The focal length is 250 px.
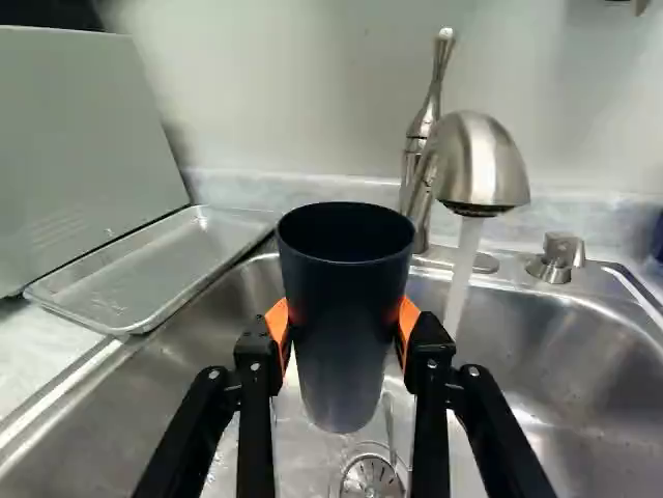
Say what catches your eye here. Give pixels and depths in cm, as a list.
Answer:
- dark cup (343, 310): 11.6 cm
- drain (372, 477): 33.5 cm
- faucet (481, 166): 13.5 cm
- sink (581, 352): 30.4 cm

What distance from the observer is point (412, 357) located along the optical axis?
0.414ft

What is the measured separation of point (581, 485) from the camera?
0.28 metres

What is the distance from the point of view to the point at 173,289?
340 mm

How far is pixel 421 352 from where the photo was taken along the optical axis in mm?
124

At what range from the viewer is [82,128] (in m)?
0.35

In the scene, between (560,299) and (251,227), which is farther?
(251,227)

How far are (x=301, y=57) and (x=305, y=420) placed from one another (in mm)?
580

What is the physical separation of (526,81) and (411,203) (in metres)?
0.24

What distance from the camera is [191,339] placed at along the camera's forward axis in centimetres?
32.3

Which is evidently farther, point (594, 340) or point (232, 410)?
point (594, 340)

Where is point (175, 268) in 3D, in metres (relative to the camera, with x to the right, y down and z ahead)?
(-0.263, 0.014, 0.389)

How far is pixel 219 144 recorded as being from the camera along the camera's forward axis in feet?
1.69

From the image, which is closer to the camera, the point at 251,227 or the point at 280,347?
the point at 280,347

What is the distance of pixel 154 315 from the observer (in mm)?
261

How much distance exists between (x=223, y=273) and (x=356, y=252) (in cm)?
25.8

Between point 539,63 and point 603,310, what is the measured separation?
0.33 m

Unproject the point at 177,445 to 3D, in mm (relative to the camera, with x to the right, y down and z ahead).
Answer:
(-60, 68, 88)
